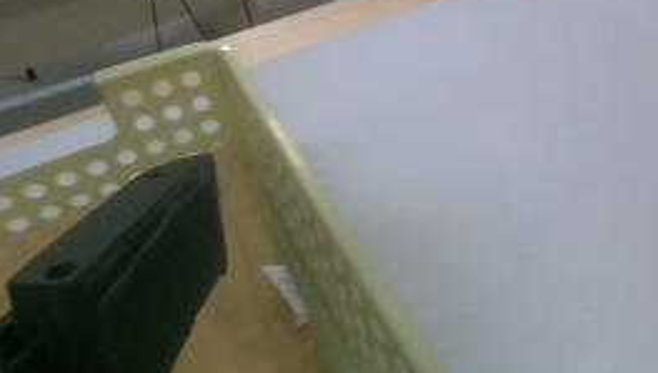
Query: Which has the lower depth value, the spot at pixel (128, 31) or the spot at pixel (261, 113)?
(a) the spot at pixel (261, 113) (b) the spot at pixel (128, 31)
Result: (a) the spot at pixel (261, 113)
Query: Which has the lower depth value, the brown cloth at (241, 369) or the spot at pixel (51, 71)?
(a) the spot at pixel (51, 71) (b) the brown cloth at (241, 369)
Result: (b) the brown cloth at (241, 369)
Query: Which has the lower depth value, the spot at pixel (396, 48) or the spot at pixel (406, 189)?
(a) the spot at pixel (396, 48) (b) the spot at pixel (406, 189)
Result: (b) the spot at pixel (406, 189)
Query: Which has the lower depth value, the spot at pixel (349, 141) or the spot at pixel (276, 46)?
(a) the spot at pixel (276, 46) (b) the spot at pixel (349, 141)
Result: (b) the spot at pixel (349, 141)
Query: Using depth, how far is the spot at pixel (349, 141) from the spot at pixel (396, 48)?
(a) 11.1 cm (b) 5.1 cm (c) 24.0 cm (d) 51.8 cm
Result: (a) 11.1 cm
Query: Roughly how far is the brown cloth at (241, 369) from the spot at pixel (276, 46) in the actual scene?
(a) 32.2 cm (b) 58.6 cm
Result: (a) 32.2 cm
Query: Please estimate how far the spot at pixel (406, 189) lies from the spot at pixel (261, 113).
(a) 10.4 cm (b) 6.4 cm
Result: (a) 10.4 cm
